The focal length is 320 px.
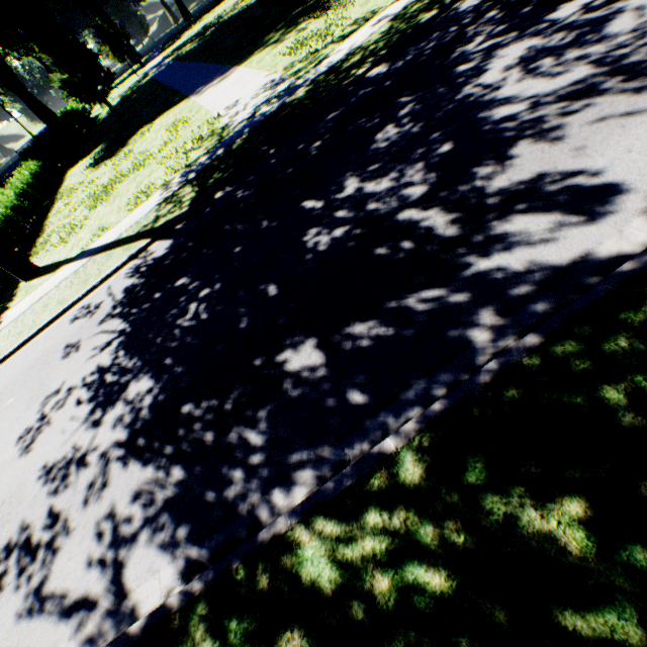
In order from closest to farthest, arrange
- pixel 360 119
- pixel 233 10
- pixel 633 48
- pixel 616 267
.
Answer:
pixel 616 267 < pixel 633 48 < pixel 360 119 < pixel 233 10

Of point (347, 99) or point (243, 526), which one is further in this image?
point (347, 99)

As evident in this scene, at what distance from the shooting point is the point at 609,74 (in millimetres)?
4965

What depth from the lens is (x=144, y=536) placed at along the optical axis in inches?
167

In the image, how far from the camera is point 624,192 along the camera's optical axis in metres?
3.83

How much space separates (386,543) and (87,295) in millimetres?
10600

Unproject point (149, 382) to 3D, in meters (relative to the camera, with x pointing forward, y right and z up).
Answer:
(5.96, -3.21, -1.09)

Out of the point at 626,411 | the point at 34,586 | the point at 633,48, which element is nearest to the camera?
the point at 626,411

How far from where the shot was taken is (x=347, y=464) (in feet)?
11.7

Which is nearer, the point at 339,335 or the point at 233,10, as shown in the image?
the point at 339,335

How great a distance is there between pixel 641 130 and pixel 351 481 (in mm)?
5677

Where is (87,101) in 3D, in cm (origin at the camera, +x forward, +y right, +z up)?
(3519, -2568, 2414)

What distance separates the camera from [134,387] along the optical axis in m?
6.07

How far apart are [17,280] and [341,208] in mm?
16105

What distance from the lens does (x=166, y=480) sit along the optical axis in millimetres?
4559

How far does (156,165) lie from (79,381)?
11.3m

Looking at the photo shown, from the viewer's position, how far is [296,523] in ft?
11.0

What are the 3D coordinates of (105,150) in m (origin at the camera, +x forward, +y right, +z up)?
(22.98, -15.48, 12.32)

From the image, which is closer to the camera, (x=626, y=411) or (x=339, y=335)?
(x=626, y=411)

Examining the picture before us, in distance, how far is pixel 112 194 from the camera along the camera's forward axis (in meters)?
15.0

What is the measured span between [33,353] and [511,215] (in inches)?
471

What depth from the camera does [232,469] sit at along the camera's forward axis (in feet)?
13.7

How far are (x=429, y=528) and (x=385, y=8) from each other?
15559 mm
